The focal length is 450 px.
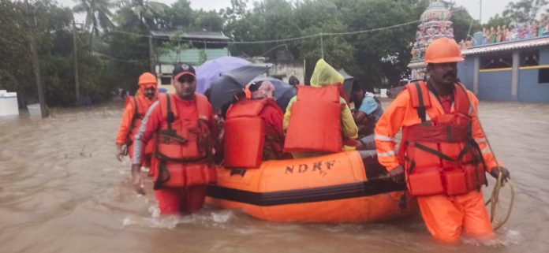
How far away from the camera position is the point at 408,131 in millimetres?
3205

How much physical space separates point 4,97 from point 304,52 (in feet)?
60.0

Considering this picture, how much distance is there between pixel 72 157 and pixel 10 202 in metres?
3.52

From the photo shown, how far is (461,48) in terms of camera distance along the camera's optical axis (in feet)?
79.2

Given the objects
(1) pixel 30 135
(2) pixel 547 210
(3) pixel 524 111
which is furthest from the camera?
(3) pixel 524 111

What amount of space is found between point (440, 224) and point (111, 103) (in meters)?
31.5

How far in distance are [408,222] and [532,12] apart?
4488 cm

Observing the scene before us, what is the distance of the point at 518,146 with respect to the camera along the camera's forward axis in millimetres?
8195

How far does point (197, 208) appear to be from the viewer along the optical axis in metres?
4.23

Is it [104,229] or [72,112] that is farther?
[72,112]

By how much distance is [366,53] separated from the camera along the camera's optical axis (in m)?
32.1

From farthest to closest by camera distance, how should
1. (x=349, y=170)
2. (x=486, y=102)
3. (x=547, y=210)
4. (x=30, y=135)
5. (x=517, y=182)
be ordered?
1. (x=486, y=102)
2. (x=30, y=135)
3. (x=517, y=182)
4. (x=547, y=210)
5. (x=349, y=170)

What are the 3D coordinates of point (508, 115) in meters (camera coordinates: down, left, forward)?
(-0.35, -7.32, 13.96)

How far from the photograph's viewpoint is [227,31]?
34.7 meters

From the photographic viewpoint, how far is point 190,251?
352 cm

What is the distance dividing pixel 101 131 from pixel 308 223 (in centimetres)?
1090

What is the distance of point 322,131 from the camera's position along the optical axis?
3938mm

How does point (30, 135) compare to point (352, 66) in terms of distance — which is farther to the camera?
point (352, 66)

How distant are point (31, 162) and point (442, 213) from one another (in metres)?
7.28

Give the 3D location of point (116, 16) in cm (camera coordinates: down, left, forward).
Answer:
(-746, 1075, 3034)

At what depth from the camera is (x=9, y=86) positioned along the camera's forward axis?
24.0 metres

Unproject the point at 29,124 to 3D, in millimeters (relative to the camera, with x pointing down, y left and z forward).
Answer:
(-84, 8709, 15867)
